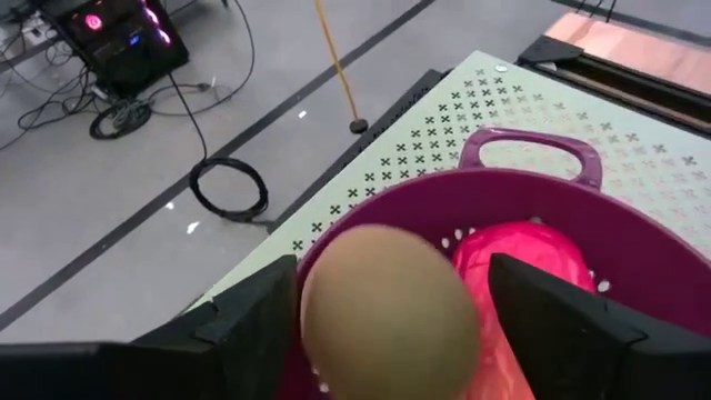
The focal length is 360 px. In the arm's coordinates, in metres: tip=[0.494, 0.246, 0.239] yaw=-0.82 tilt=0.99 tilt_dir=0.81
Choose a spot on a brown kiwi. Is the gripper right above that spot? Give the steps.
Brown kiwi: at (382, 311)
Spot straight below the gripper: (391, 266)
Error right in the picture ≈ -0.003 m
Error up in the picture ≈ -0.015 m
Picture right, in the arm's axes = (cos(yaw), sin(yaw)) = (cos(-0.82), sin(-0.82)) = (0.682, -0.731)
Picture up, in the arm's axes = (-sin(yaw), cos(yaw)) = (0.731, 0.682)
Move = error right × picture right + error up × picture up = -0.003 × (0.682, -0.731) + (-0.015) × (0.731, 0.682) = (-0.013, -0.008) m
Goal = tip + move = (0.494, 0.246) + (-0.013, -0.008) = (0.481, 0.238) m
Length of the move = √((-0.013)² + (-0.008)²) = 0.015 m
Lined up (within 0.02 m)? 0.015 < 0.02, so yes
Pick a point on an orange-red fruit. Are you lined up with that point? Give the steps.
Orange-red fruit: at (542, 247)
Spot straight below the gripper: (391, 266)
Error right in the picture ≈ 0.053 m
Error up in the picture ≈ 0.013 m
Picture right, in the arm's axes = (cos(yaw), sin(yaw)) = (cos(-0.82), sin(-0.82)) = (0.682, -0.731)
Picture up, in the arm's axes = (-sin(yaw), cos(yaw)) = (0.731, 0.682)
Move = error right × picture right + error up × picture up = 0.053 × (0.682, -0.731) + 0.013 × (0.731, 0.682) = (0.046, -0.030) m
Goal = tip + move = (0.494, 0.246) + (0.046, -0.030) = (0.540, 0.216) m
Length of the move = √(0.046² + (-0.030)²) = 0.055 m
Lined up (within 0.02 m)? 0.055 ≥ 0.02, so no
